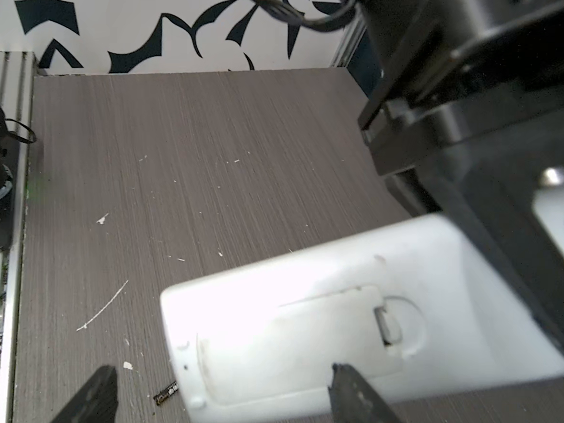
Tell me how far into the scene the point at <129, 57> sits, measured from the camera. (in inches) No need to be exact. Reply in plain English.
The point at <129, 57> has a depth from the camera of 26 inches.
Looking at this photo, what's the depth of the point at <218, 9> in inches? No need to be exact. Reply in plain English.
The picture puts the point at <218, 9> at a depth of 26 inches.
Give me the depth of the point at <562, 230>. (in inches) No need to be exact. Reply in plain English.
The distance between the lens and the point at <562, 230> is 4 inches.
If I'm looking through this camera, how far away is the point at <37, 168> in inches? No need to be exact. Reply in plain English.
As far as I can tell, the point at <37, 168> is 17 inches from the camera.
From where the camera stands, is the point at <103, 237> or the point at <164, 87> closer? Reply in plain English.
Between the point at <103, 237> and the point at <164, 87>, the one that comes first in depth is the point at <103, 237>.
